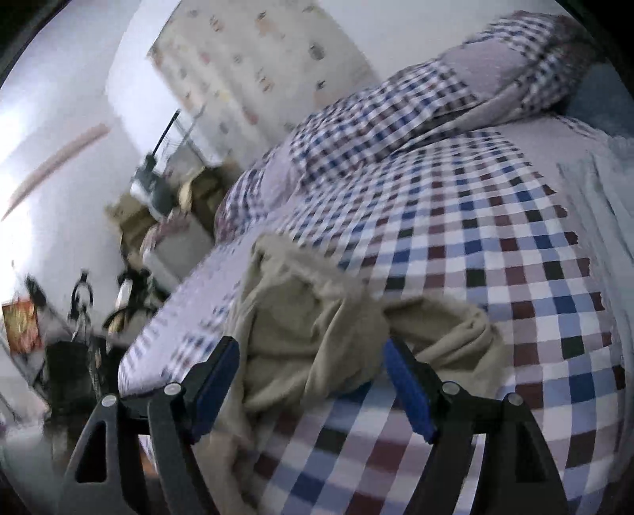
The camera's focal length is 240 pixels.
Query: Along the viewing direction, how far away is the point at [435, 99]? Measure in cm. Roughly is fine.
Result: 46 cm from the camera.
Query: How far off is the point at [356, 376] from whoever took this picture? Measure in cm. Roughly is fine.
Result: The depth is 19 cm.
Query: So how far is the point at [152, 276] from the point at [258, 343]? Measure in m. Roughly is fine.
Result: About 1.72 m.
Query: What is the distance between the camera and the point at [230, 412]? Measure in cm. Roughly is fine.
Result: Roughly 18 cm from the viewpoint.
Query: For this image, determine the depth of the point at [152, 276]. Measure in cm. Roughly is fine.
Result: Roughly 152 cm from the viewpoint.
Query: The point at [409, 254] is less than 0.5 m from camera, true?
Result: yes
